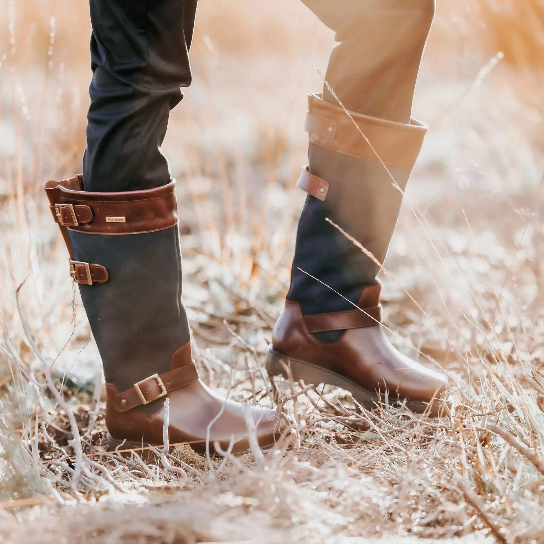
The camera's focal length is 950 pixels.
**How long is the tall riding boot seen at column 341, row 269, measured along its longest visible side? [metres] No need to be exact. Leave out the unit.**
0.4

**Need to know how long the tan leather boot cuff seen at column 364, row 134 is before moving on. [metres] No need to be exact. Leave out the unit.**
0.2

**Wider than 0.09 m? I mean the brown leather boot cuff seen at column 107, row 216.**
Yes

